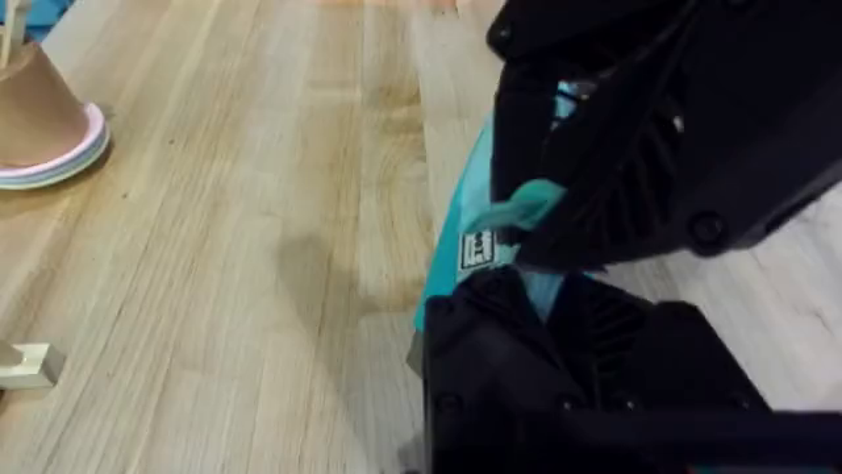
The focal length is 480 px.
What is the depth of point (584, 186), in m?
0.16
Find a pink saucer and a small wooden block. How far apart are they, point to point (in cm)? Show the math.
Pink saucer: pixel (95, 129), depth ≈ 30.6 cm
Small wooden block: pixel (26, 366), depth ≈ 21.5 cm
Difference in the image plane ≈ 13.1 cm
Depth difference = 30.6 - 21.5 = 9.1 cm
Total distance = √(difference in the image plane² + depth difference²) = √(13.1² + 9.1²) = 16.0 cm
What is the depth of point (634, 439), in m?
0.08
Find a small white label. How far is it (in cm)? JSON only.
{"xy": [476, 250], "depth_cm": 18.2}
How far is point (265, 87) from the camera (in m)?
0.38
